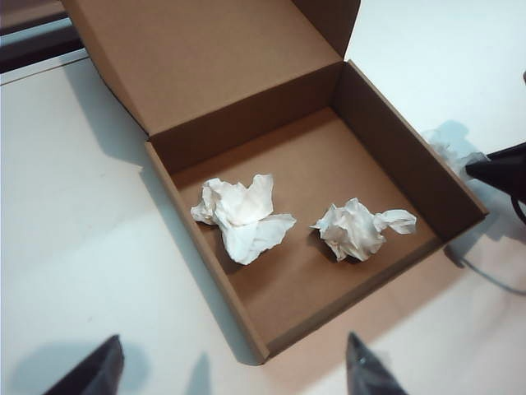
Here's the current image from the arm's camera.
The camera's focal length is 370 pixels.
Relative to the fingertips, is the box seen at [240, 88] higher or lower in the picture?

Higher.

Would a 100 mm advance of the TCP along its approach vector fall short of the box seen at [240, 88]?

Yes.

